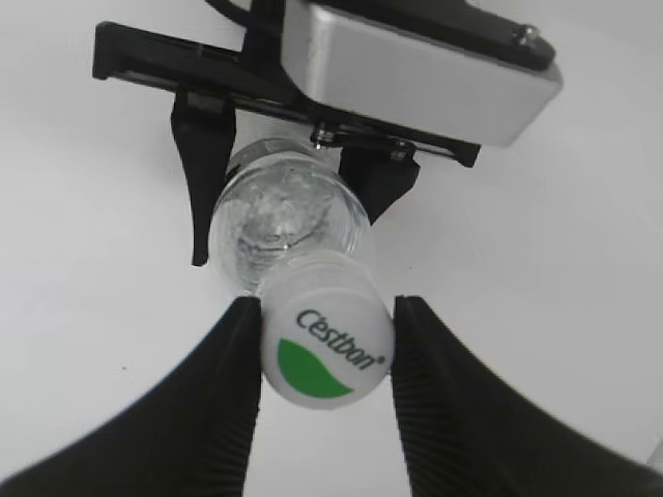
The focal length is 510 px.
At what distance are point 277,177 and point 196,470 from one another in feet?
0.420

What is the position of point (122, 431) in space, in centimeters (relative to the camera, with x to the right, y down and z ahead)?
(-2.9, 2.7, 7.0)

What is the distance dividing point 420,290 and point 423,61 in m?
0.231

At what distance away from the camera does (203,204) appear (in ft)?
0.714

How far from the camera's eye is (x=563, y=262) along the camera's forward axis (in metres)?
0.367

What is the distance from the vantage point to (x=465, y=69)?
135 millimetres

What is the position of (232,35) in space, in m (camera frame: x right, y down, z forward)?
(-0.054, -0.104, 0.274)

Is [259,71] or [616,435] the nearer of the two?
[259,71]

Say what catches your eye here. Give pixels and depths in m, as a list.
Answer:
- cap (325, 350): 0.117 m

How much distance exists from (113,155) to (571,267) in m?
0.313

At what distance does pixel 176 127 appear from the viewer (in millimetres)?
197

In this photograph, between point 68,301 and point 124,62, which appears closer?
point 124,62

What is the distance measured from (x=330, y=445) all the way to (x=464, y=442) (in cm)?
31.9

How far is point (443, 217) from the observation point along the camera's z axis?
0.334m

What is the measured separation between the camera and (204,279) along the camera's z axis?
30.6cm

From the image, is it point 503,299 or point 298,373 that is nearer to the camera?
point 298,373

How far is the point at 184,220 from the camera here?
0.294m

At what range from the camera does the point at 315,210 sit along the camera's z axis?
0.176 meters
